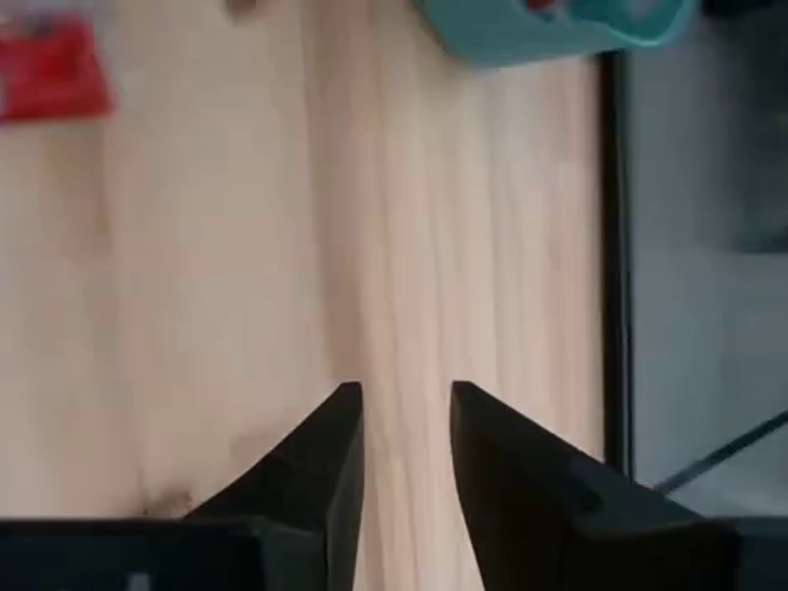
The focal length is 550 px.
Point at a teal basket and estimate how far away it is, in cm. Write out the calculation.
Pixel: (493, 33)
Endpoints: (438, 33), (677, 33)
Apparent size = 677 - 438 = 239 px
Actual size ≈ 13.7 cm
Depth = focal length * actual size / apparent size = 550 * 13.7 / 239 = 31.5 cm
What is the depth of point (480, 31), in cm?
32.0
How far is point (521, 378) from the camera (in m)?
0.437
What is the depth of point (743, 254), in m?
2.192
